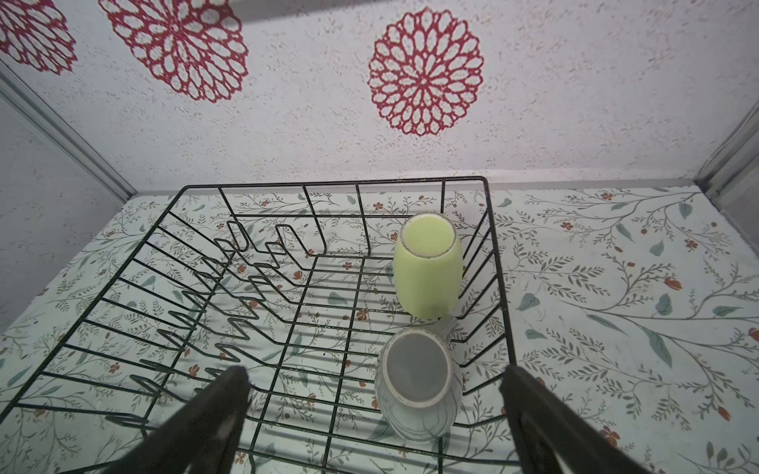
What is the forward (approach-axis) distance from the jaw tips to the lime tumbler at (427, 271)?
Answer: 6.0 inches.
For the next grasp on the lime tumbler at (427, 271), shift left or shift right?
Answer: Right.
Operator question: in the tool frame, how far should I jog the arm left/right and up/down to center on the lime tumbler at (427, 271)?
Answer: Right by 2.1 inches, down by 2.5 inches.
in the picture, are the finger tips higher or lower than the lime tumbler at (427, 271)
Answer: Lower.
